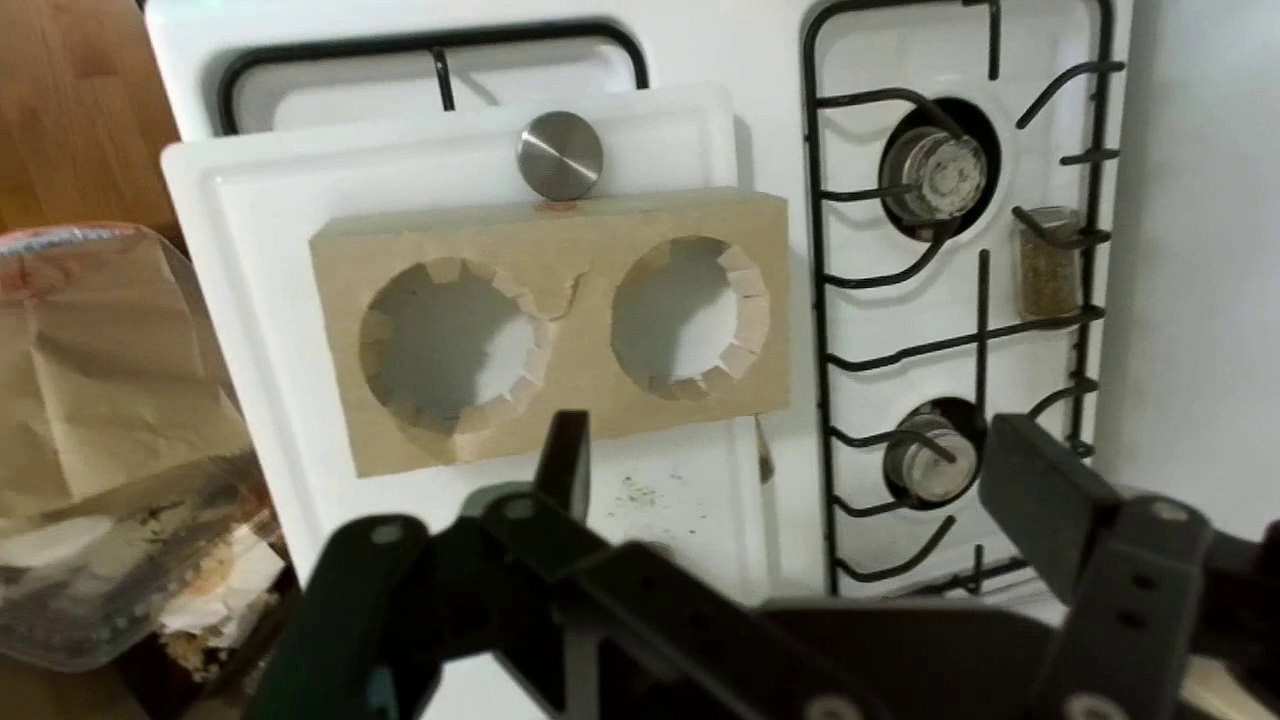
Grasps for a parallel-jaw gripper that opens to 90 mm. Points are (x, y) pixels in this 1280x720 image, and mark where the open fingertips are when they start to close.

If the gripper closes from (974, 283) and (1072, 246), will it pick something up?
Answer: No

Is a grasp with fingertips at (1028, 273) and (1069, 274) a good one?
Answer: No

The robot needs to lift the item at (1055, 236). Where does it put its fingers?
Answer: [[1008, 281], [1085, 260]]

